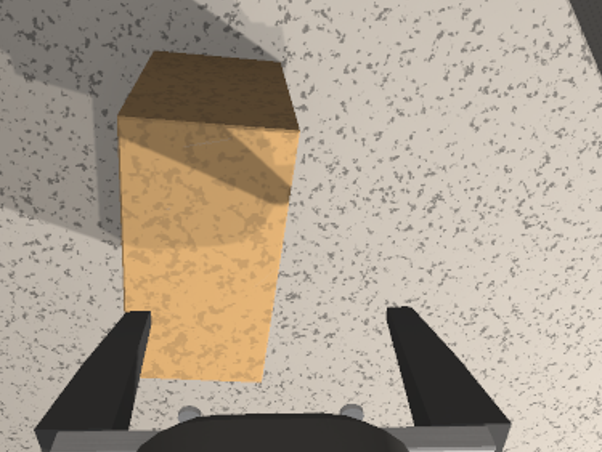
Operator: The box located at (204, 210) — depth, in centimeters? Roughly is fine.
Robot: 18 cm
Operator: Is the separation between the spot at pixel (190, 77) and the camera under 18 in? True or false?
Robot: true
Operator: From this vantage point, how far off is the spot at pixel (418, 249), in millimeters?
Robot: 303 mm
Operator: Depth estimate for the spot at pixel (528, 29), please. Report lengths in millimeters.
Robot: 239 mm
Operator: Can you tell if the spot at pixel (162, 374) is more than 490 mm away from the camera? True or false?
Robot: false
